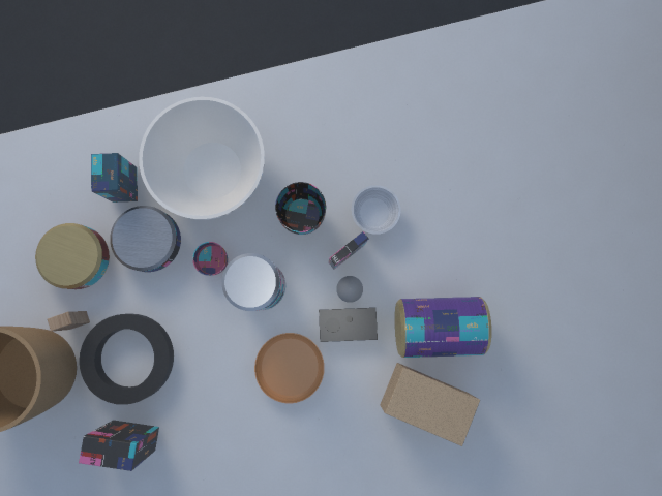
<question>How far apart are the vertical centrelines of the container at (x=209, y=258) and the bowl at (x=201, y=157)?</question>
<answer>12.1 cm.</answer>
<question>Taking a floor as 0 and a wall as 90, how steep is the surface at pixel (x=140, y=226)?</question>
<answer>0°.</answer>
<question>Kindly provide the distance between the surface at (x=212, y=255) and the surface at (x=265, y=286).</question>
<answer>15.2 cm.</answer>
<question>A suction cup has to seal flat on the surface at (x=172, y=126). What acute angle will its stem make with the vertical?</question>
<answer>68°.</answer>
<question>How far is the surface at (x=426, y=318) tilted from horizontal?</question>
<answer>19°.</answer>
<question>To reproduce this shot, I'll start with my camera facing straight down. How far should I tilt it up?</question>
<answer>6°.</answer>
